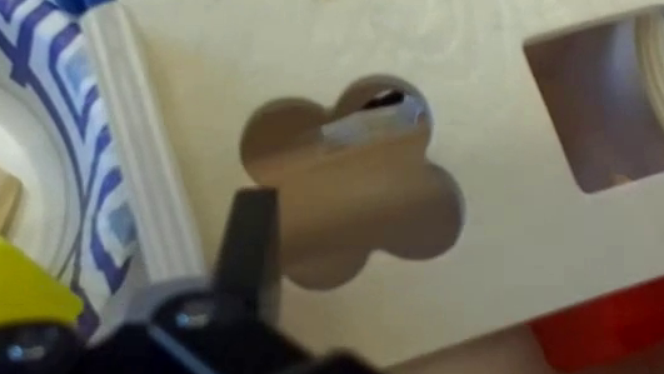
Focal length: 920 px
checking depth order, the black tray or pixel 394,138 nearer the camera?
Can't see any black tray.
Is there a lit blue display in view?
No.
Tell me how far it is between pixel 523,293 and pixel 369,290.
2.9 cm.
